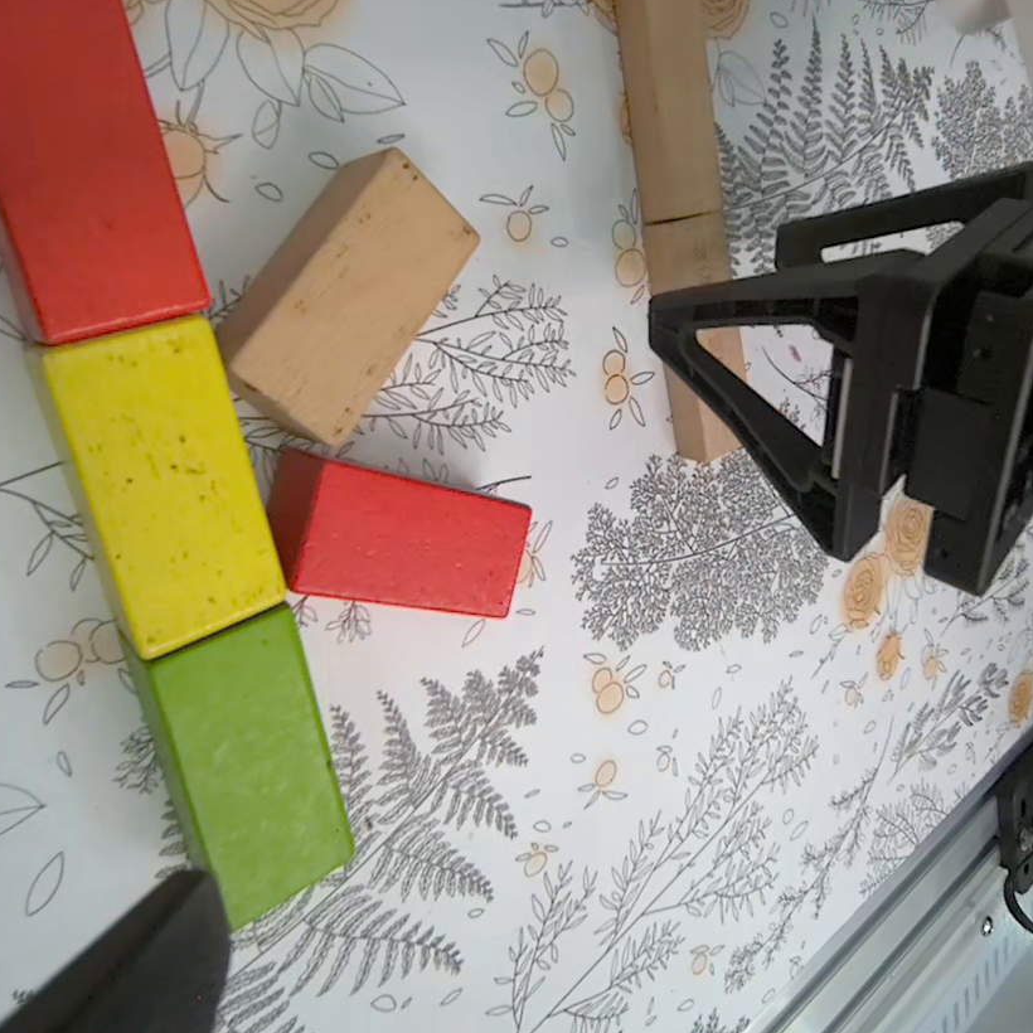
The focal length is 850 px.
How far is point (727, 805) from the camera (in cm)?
32.4
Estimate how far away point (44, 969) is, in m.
0.185
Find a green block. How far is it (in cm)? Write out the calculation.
Position in the image: (229, 704)
Edge pixels: (210, 637), (289, 896)
Size in pixels = sqrt((289 - 210)^2 + (896 - 637)^2) = 271 px
Actual size: about 5.9 cm
Distance from the camera = focal length * actual size / size in pixels = 850 * 5.9 / 271 = 18.5 cm
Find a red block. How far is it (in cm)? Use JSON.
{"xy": [28, 33], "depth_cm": 14.6}
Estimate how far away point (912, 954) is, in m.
0.421
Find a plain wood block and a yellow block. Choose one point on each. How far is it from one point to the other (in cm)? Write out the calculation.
Plain wood block: at (348, 290), depth: about 18.6 cm
Yellow block: at (137, 384), depth: about 16.1 cm
Difference in the image plane: about 3.8 cm
Depth difference = 18.6 - 16.1 = 2.5 cm
Distance = sqrt(difference in the image plane^2 + depth difference^2) = sqrt(3.8^2 + 2.5^2) = 4.5 cm
